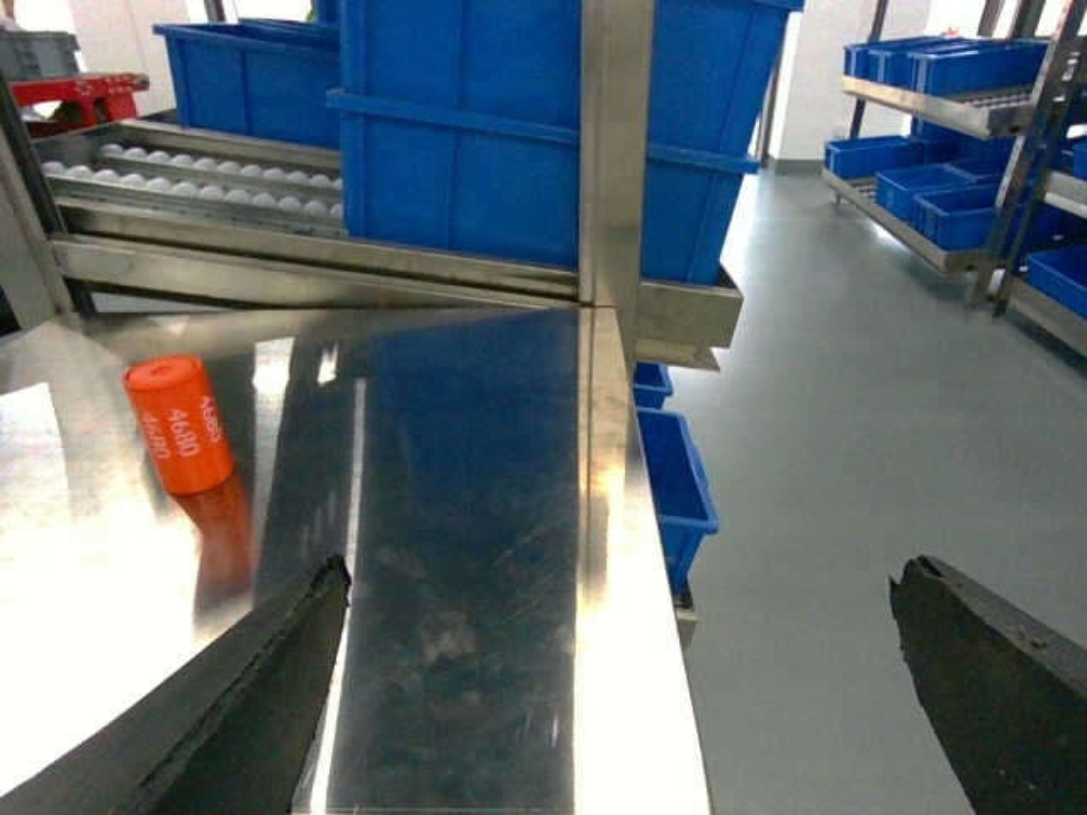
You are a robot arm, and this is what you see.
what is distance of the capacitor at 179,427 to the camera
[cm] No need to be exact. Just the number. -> 42
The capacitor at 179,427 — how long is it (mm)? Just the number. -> 91
